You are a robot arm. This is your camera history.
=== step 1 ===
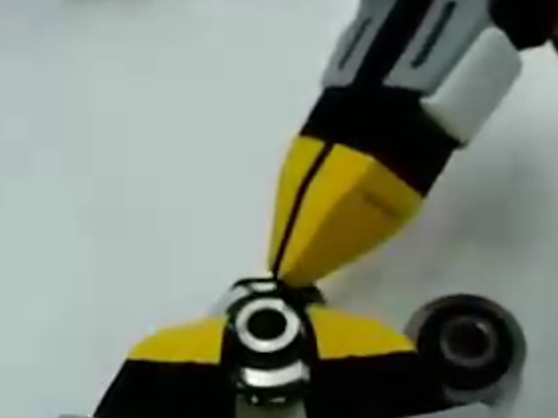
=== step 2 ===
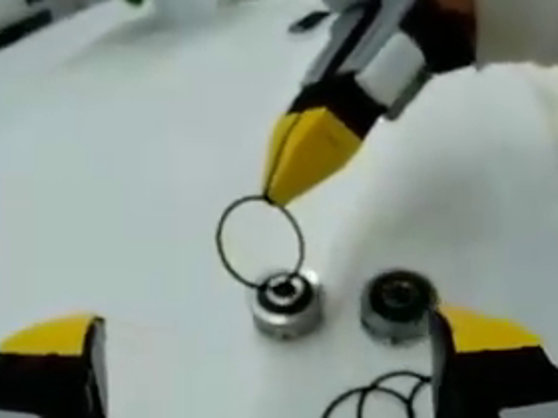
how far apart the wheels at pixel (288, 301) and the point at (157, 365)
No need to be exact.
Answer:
8cm.
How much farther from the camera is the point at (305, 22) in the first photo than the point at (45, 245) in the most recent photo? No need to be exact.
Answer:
9cm.
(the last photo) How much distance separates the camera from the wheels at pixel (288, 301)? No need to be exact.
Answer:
22cm.
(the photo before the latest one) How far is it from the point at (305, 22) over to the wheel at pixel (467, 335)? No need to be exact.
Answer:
35cm.
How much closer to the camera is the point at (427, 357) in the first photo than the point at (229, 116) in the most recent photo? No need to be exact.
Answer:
32cm.
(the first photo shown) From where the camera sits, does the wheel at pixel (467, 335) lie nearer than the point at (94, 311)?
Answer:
Yes.
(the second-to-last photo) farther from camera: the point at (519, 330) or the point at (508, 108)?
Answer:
The point at (508, 108).
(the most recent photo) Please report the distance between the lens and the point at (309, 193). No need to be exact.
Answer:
32cm.
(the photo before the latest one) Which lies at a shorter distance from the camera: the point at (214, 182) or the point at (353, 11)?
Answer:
The point at (214, 182).
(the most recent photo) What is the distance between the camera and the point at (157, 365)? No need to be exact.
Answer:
22cm.
